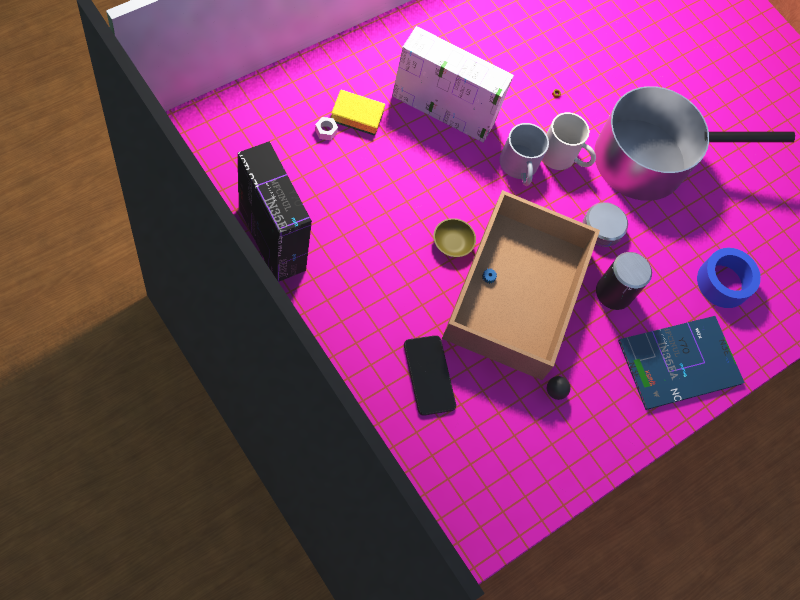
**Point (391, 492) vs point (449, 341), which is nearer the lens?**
Point (391, 492)

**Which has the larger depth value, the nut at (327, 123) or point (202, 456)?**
Point (202, 456)

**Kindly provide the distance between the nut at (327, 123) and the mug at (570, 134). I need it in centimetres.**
49 centimetres

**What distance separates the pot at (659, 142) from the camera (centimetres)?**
207 centimetres

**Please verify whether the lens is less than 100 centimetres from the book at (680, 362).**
No

